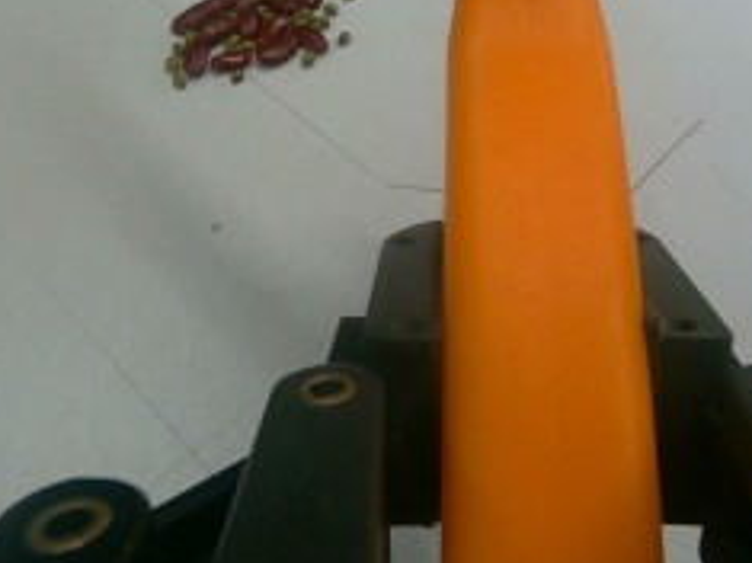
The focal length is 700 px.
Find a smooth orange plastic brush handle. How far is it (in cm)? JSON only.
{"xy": [552, 513], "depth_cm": 6.9}
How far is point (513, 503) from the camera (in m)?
0.07
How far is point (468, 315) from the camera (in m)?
0.08
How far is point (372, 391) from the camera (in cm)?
7.2
